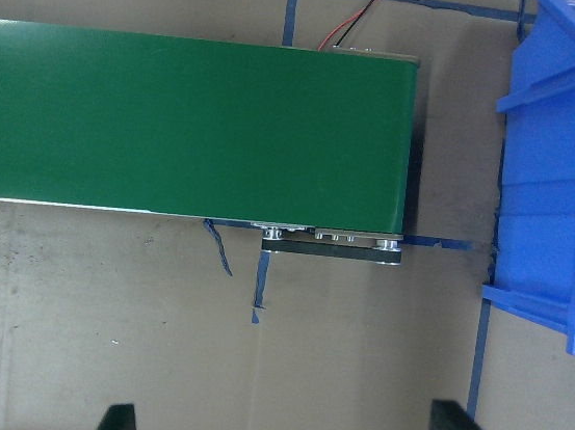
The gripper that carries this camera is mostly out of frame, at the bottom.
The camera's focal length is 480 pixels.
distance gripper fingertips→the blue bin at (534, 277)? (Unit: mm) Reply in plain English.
approx 367 mm
